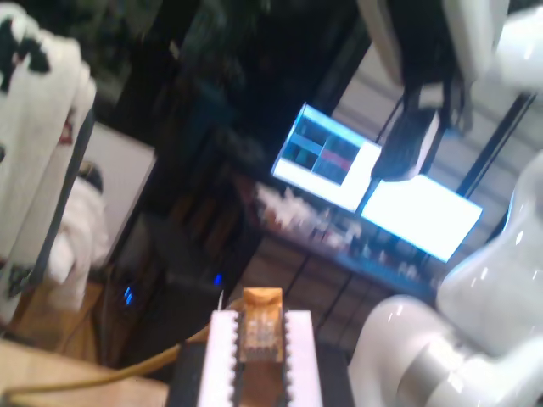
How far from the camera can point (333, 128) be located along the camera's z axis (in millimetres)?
2354

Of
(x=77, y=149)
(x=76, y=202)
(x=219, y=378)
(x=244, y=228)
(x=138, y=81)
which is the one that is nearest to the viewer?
(x=219, y=378)

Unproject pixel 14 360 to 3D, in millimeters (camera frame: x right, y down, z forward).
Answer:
(-340, 202, 688)

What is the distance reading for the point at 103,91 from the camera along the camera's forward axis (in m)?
2.602

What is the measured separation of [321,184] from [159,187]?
87.5cm

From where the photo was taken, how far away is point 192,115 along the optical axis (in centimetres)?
267.7

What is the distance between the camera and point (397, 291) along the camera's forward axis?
6.781 ft

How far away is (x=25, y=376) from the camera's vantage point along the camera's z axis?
67.4 centimetres

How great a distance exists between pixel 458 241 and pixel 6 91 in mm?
2082

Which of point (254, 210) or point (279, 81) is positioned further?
point (279, 81)

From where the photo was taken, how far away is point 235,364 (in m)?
0.118

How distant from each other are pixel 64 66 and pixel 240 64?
1.796 m

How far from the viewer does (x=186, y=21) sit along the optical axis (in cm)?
262.3

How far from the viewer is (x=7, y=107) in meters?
0.974

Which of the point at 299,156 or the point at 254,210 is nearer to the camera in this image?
the point at 254,210

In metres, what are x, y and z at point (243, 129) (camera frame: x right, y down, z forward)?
(-0.151, -0.413, 2.731)

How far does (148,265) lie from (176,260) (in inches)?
4.32

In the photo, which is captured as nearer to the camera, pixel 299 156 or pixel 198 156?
pixel 299 156

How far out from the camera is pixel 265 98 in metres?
2.754

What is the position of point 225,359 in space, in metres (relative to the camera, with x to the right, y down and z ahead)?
(-0.010, 0.033, 0.114)

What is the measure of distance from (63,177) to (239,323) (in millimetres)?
1090

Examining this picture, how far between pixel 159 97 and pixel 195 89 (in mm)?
190

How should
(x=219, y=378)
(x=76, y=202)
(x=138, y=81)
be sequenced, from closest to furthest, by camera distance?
(x=219, y=378), (x=76, y=202), (x=138, y=81)
